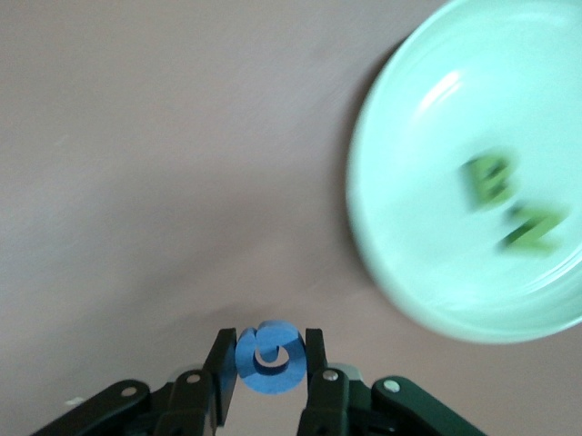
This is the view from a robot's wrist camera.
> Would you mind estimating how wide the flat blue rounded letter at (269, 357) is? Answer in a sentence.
Width-wise, the flat blue rounded letter at (269, 357) comes in at 3 centimeters.
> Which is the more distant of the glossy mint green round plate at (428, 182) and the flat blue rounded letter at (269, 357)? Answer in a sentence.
Of the glossy mint green round plate at (428, 182) and the flat blue rounded letter at (269, 357), the one farther from the camera is the glossy mint green round plate.
